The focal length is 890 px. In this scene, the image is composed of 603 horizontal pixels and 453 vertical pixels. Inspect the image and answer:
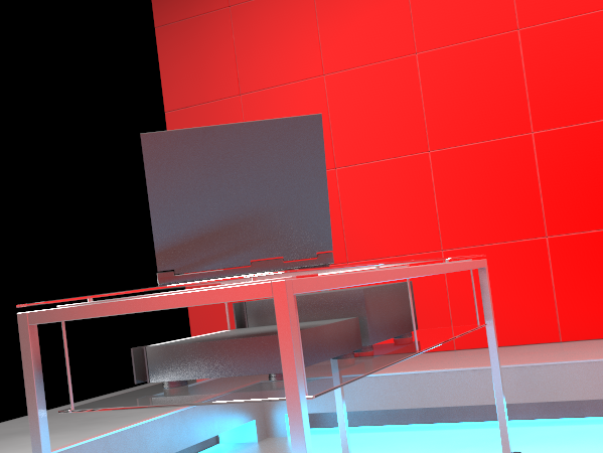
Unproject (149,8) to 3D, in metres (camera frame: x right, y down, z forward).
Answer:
(-0.88, -1.26, 5.16)

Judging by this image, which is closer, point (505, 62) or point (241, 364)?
point (241, 364)

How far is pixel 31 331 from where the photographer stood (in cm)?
161

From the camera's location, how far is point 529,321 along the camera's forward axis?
435 centimetres

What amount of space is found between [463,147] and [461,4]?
27.6 inches

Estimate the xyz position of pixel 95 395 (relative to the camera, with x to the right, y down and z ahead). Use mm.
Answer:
(-981, 802, 4164)

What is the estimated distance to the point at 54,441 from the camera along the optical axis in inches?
113

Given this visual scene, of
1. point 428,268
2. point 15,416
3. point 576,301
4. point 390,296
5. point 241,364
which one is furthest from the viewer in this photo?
point 576,301

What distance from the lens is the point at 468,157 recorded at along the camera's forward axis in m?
4.47

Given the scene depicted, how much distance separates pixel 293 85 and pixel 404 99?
0.62m

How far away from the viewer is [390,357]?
1.99 m

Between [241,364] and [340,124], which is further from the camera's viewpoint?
[340,124]

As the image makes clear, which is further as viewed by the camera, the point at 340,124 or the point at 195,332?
the point at 195,332

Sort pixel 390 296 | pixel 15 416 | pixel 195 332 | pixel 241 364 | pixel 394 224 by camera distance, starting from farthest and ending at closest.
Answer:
1. pixel 195 332
2. pixel 394 224
3. pixel 15 416
4. pixel 390 296
5. pixel 241 364

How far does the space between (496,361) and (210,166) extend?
1474mm

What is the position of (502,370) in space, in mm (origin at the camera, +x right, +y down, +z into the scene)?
(795, 574, 3601)

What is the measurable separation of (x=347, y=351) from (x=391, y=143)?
8.84 feet

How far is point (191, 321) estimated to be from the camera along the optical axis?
5065 millimetres

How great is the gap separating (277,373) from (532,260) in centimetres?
282

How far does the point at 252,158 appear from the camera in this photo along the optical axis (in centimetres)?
166

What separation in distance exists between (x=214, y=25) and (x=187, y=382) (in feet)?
11.4

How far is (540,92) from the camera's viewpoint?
4.35 metres

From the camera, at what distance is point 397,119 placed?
4.62 metres
